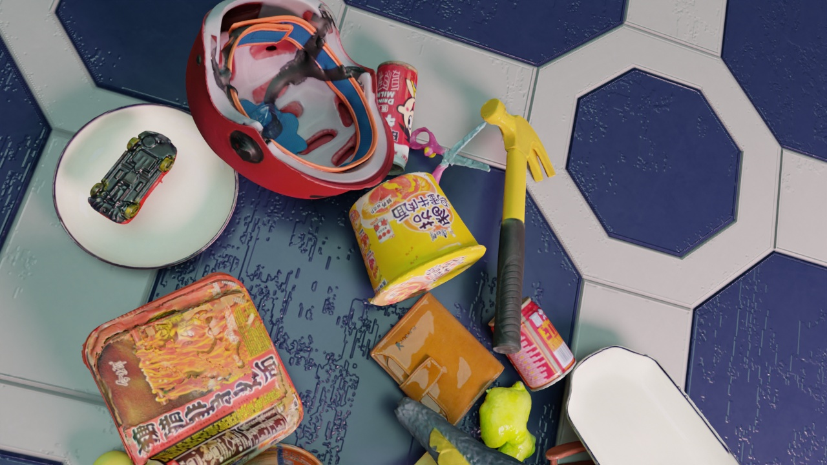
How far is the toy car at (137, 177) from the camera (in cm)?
63.4
